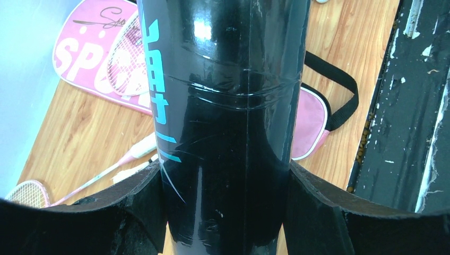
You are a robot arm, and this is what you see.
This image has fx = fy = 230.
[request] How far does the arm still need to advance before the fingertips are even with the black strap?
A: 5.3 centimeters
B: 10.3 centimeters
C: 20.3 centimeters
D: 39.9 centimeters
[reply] C
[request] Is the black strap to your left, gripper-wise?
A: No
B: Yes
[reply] A
